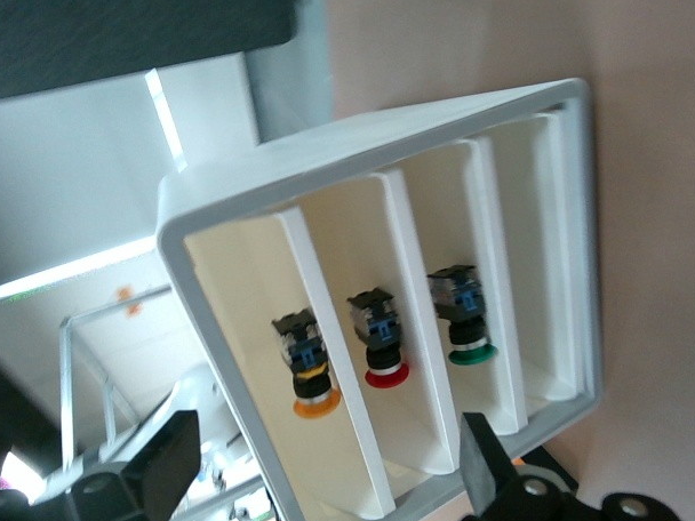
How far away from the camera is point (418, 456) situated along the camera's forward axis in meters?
0.36

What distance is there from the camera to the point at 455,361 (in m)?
0.36

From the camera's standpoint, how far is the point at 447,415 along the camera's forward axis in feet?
1.09

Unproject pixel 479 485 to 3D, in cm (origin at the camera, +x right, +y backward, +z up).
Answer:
(3.8, -12.5, -6.5)

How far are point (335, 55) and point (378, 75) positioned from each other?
129mm

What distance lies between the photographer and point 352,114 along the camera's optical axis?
66.7 cm

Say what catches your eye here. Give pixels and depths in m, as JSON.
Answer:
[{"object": "button", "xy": [304, 374], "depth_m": 0.325}]

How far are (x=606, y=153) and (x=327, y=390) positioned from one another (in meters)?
0.27

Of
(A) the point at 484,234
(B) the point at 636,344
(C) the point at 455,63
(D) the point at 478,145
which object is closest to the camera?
(D) the point at 478,145

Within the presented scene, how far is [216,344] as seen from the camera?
0.24m

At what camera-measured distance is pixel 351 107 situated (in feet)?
2.17

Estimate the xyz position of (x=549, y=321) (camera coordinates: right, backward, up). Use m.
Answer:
(0.177, -0.382, -0.054)

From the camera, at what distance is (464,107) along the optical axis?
312mm

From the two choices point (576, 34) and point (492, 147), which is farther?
point (492, 147)

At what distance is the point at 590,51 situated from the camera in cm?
29.4

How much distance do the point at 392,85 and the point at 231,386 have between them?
16.54 inches

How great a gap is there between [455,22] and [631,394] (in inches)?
14.13

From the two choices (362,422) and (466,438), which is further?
(362,422)
